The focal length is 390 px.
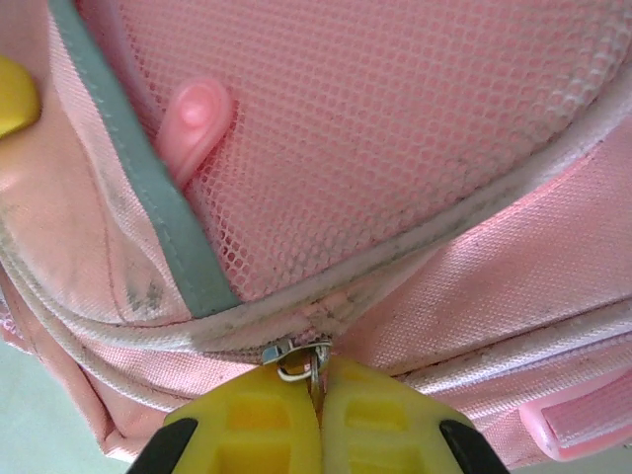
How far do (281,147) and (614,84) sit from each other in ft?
0.192

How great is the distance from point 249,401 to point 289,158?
0.156ft

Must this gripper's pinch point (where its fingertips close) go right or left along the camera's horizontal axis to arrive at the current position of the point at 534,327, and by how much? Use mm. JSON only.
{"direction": "right", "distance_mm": 45}

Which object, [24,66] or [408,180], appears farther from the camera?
[24,66]

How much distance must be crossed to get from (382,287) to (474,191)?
0.079 ft

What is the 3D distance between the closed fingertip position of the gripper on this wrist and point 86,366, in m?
0.071

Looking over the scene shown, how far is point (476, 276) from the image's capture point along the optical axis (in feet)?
0.275

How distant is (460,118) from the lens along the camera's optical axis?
0.070 meters

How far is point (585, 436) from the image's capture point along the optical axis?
9.4 centimetres

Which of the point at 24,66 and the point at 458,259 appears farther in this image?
the point at 24,66

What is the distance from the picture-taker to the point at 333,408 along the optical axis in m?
0.067

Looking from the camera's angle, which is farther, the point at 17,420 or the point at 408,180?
the point at 17,420

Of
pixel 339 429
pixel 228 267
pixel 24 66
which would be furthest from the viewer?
pixel 24 66

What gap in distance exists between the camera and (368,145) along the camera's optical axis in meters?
0.075

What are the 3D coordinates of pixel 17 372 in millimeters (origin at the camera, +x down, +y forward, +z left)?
(91, 257, 199)

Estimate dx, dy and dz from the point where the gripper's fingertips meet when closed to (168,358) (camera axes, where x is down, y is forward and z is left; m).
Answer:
(-0.002, 0.005, 0.039)

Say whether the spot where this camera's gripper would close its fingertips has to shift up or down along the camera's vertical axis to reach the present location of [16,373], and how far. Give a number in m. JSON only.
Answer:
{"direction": "down", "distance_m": 0.058}

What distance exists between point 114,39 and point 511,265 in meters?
0.104

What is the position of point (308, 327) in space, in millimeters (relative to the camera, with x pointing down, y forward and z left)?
(17, 75, 1)

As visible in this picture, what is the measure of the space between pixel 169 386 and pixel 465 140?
0.095m

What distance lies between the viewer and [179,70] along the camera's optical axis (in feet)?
0.284

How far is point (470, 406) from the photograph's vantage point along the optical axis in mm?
91

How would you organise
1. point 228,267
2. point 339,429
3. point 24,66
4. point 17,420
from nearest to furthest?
point 339,429
point 228,267
point 24,66
point 17,420

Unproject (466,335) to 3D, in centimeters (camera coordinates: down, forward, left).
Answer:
(2.1, 8.4, -3.3)

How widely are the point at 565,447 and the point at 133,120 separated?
0.419ft

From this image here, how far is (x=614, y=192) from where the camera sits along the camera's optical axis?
0.265 feet

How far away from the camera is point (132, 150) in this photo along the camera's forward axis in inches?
3.22
